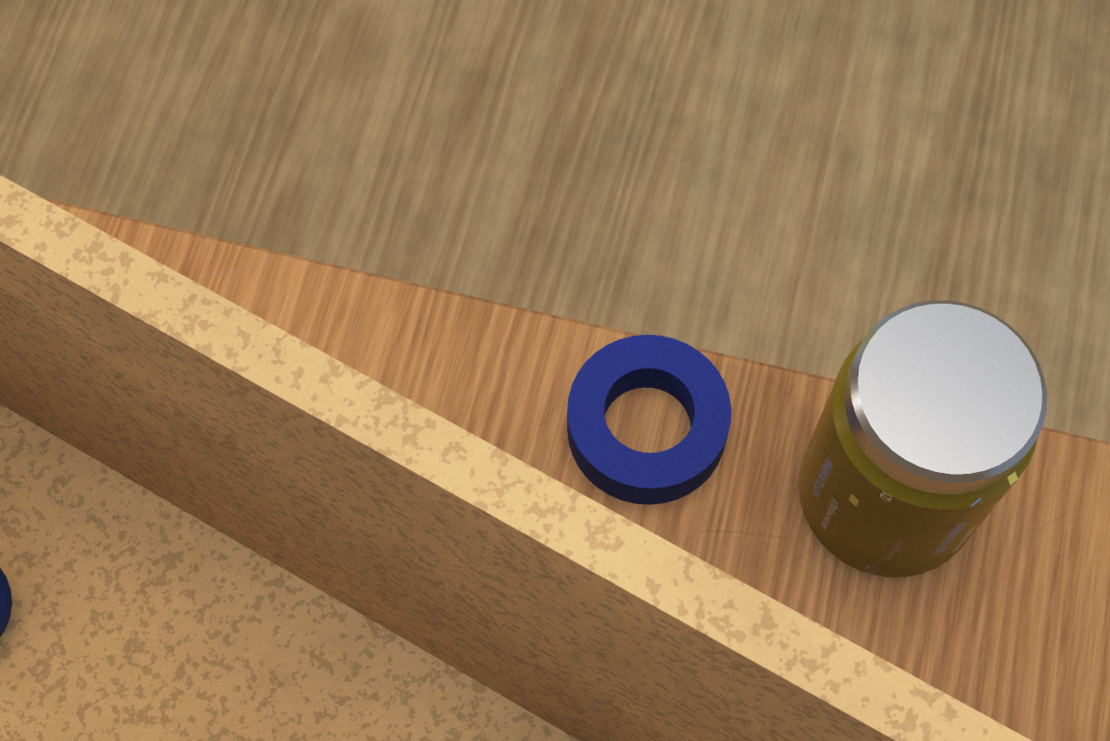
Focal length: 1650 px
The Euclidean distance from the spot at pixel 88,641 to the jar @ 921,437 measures 11.4 in.
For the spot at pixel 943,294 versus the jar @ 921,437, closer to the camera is the jar @ 921,437.
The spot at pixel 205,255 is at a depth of 24.7 in.
